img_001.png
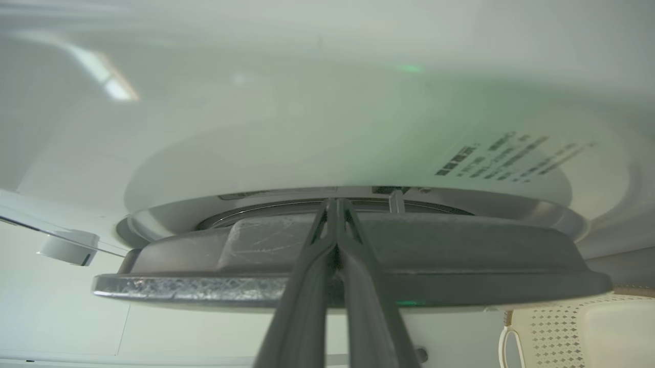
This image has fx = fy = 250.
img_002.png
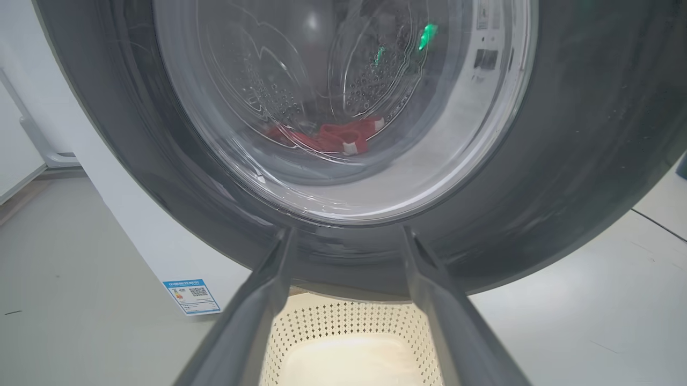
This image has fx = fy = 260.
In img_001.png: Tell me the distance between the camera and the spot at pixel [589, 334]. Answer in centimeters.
36.2
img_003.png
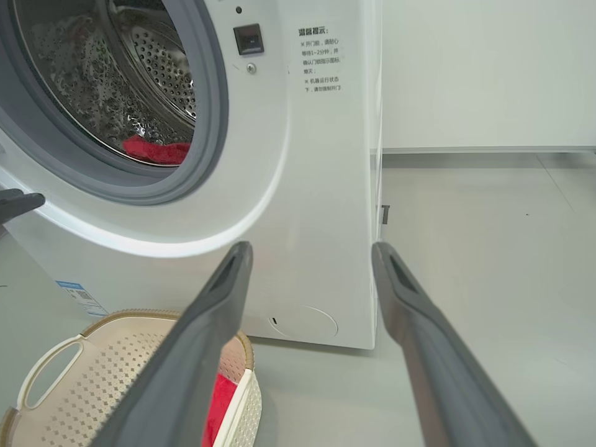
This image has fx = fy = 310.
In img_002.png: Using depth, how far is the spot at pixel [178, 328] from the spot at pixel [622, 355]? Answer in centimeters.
82.1
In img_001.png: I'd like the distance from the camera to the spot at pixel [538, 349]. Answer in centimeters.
39.2
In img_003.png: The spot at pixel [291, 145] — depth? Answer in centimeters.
26.8
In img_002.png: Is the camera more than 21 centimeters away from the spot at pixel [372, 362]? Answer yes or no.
yes
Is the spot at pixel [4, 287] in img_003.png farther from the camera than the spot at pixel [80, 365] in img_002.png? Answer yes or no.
yes
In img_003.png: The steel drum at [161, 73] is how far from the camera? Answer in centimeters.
62.8
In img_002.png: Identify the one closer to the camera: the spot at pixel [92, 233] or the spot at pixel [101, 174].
spot at pixel [101, 174]
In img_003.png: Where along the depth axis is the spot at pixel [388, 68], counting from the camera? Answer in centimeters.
72.9
